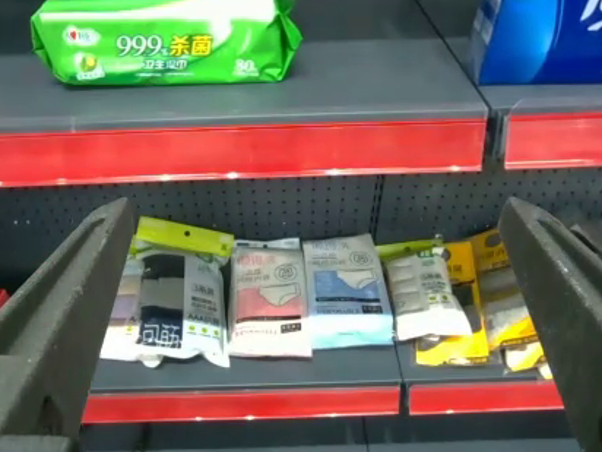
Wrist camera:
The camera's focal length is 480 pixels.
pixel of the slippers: not in the image
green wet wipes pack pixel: (165, 28)
